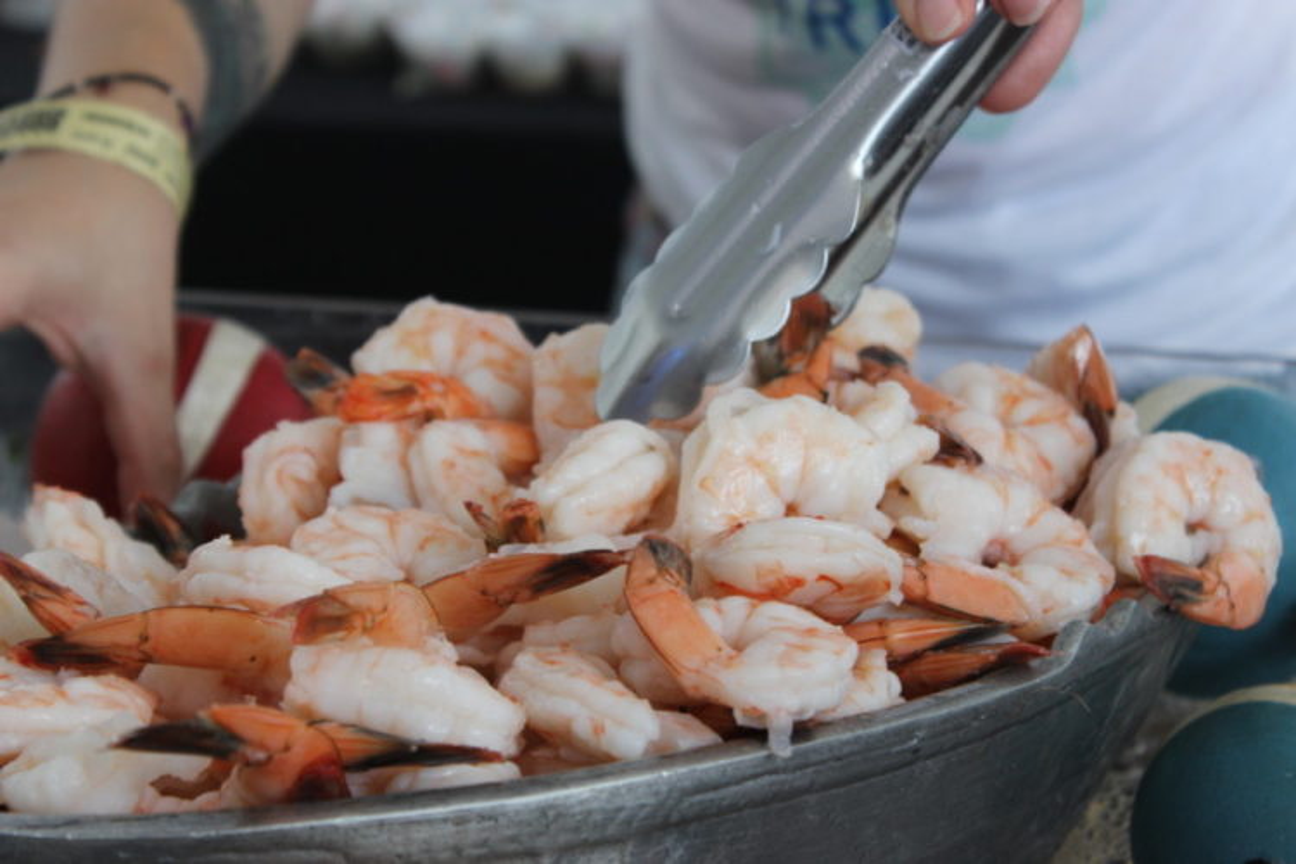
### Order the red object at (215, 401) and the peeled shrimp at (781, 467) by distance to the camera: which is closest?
the peeled shrimp

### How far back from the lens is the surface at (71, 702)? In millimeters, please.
451 millimeters

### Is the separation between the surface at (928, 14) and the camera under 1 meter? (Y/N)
Y

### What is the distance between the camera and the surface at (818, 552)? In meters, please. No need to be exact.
0.47 meters

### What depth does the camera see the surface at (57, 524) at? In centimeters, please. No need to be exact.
53 centimeters

